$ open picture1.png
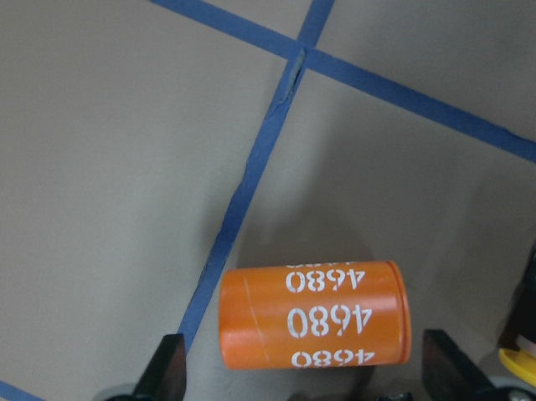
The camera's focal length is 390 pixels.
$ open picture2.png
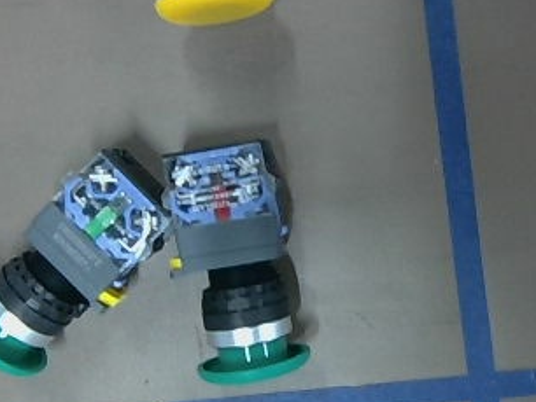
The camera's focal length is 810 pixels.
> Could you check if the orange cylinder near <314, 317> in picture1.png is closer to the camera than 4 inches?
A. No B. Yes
A
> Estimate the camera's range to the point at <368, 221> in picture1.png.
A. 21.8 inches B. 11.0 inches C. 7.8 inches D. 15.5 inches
C
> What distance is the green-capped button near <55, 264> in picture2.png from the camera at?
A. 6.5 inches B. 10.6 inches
B
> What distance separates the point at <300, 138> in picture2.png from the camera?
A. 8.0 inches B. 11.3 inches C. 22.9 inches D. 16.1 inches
B
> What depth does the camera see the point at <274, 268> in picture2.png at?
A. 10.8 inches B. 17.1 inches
A
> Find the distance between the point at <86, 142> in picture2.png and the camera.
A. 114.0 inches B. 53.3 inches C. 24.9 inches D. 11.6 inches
D
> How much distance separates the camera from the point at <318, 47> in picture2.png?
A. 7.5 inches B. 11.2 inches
B
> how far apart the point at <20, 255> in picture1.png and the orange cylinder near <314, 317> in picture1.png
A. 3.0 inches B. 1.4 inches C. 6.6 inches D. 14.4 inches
C
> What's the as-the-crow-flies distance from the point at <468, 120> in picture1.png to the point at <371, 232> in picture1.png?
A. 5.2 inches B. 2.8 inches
B
